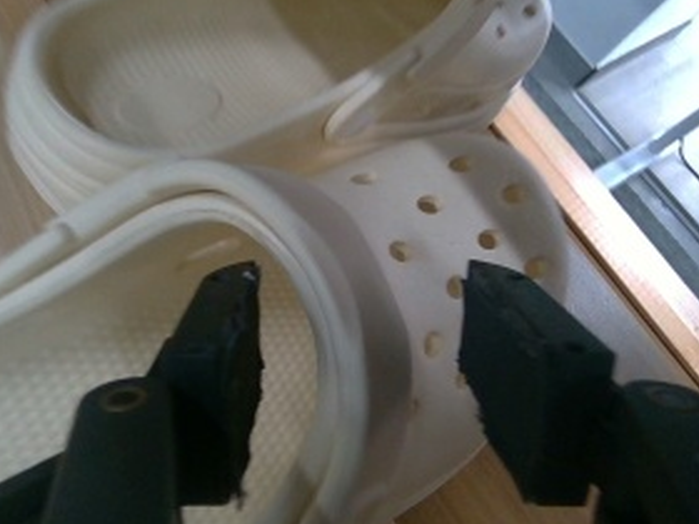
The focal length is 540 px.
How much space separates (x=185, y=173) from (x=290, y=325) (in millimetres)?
94

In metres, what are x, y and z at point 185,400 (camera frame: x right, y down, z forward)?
(-0.022, 0.019, 0.072)

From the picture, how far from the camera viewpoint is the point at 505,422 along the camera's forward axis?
8.7cm

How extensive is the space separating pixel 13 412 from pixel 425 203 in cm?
14.6

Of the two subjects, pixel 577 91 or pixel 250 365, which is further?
pixel 577 91

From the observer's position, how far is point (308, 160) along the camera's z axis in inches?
7.37

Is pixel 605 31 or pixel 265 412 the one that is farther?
pixel 605 31

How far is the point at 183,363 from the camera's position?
72mm

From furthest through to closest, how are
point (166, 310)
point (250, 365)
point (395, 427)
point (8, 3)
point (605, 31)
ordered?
1. point (605, 31)
2. point (8, 3)
3. point (166, 310)
4. point (395, 427)
5. point (250, 365)

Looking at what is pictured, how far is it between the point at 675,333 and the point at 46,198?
11.85 inches

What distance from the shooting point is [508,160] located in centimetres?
19.8

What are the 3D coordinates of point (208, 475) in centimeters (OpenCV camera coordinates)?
(-2.0, 3.0, 7.4)

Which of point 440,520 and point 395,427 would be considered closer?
point 395,427

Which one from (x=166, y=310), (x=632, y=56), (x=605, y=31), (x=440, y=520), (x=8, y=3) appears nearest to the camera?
(x=166, y=310)

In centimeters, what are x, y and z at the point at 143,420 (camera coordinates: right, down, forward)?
(-2.5, 1.9, 6.3)

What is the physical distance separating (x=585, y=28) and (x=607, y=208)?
136.2 centimetres

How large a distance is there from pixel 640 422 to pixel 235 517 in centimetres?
13.4

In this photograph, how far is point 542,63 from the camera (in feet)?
4.886

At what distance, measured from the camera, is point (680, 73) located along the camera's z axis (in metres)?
1.714

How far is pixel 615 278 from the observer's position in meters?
0.297

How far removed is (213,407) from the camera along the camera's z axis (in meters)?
0.073

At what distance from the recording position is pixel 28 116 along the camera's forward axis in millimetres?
155

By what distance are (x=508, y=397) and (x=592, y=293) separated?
22.2cm
